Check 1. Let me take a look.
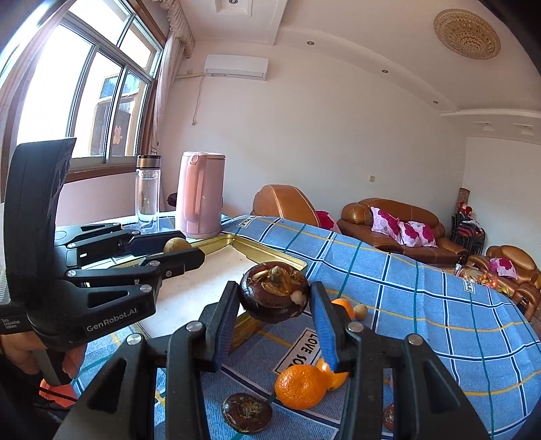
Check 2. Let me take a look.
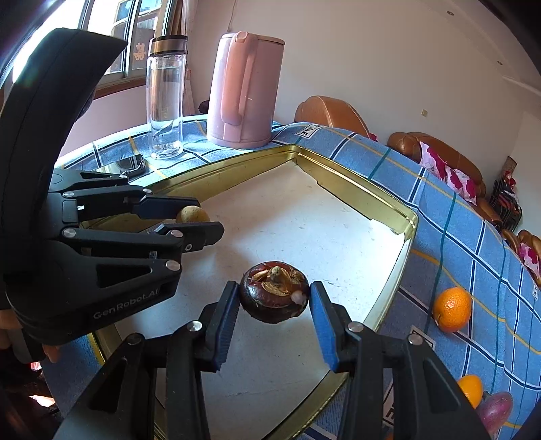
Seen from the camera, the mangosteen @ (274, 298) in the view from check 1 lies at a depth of 104 millimeters.
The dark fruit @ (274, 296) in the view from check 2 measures 39 millimeters across.
